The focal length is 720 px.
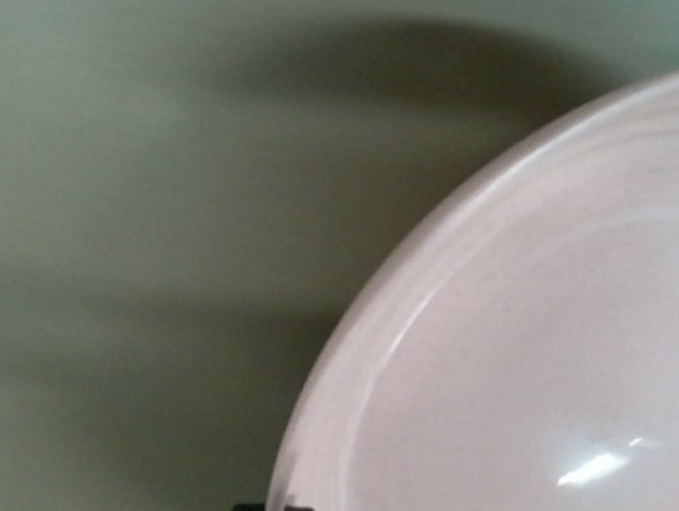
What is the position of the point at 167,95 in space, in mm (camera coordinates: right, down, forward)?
(-47, -43, 196)

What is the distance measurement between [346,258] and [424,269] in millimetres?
68

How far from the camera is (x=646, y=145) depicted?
16.0cm

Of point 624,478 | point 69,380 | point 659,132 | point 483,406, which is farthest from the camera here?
point 69,380

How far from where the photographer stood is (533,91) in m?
0.206

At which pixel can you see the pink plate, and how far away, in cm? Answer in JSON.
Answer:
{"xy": [609, 404], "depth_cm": 19.3}

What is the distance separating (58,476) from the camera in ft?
0.789

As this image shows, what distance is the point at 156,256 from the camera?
0.698 ft

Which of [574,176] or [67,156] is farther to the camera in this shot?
[67,156]

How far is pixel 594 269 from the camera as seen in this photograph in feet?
0.576

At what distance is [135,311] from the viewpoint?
219 mm

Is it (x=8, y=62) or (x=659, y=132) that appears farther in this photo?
(x=8, y=62)

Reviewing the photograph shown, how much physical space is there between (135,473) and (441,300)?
0.456 ft

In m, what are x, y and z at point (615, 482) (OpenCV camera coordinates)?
(0.079, 0.065, 0.202)

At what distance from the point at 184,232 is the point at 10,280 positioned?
0.180ft

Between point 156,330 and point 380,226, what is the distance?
7.7 centimetres

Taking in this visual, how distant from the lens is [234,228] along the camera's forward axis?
0.212 metres

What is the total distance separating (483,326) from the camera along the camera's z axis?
0.173m
